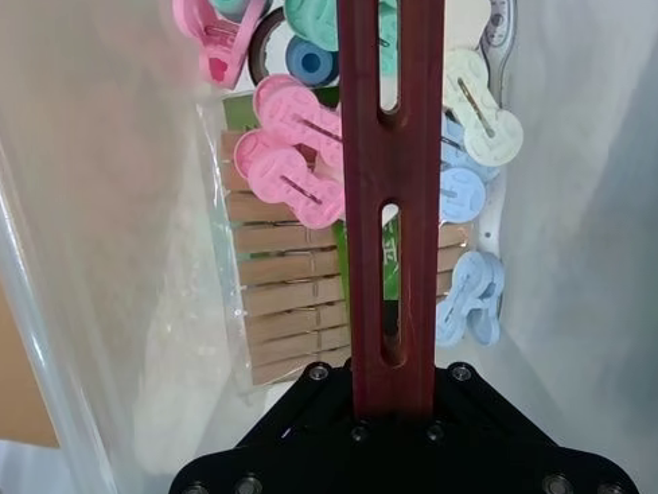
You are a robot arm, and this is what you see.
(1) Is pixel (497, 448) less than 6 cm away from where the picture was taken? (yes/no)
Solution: no
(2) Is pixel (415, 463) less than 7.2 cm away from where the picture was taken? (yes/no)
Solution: no
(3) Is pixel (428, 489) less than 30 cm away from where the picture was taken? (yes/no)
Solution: yes
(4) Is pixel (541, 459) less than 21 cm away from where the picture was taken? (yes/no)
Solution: yes
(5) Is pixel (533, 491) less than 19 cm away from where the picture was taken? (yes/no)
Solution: yes
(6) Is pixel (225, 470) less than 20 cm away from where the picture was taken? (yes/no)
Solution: yes
